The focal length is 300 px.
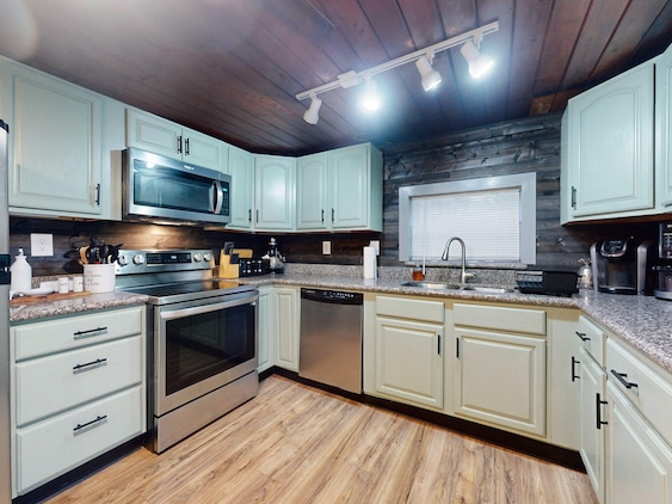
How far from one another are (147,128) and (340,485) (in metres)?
2.42

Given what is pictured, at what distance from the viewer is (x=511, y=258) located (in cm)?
242

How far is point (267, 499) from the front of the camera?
1.36 meters

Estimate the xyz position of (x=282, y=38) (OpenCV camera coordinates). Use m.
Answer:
(-0.26, -1.01, 1.45)

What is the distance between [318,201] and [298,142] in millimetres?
584

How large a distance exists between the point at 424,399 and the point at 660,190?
165 cm

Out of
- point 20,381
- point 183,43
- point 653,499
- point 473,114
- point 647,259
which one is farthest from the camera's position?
point 473,114

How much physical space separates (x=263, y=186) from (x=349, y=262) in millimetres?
1121

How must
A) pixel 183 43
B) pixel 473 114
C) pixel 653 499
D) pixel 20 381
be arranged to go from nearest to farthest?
pixel 653 499 < pixel 20 381 < pixel 183 43 < pixel 473 114

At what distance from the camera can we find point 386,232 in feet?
9.46

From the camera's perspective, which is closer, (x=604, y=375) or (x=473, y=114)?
(x=604, y=375)

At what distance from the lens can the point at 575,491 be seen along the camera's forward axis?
4.85 feet

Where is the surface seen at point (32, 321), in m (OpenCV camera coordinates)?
(-1.31, 0.30, 1.24)

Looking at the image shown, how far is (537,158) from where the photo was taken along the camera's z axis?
2.34 metres

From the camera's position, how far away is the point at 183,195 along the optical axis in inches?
83.3

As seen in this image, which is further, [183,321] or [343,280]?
[343,280]

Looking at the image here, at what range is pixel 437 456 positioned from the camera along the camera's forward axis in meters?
1.70

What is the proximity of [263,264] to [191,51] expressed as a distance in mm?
1947

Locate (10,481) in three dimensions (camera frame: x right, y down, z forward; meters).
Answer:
(-1.25, 0.88, 1.09)

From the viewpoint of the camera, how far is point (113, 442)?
1.51 meters

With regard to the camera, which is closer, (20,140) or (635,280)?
(20,140)

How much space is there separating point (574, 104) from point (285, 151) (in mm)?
2299

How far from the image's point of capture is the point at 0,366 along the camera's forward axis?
1065 mm
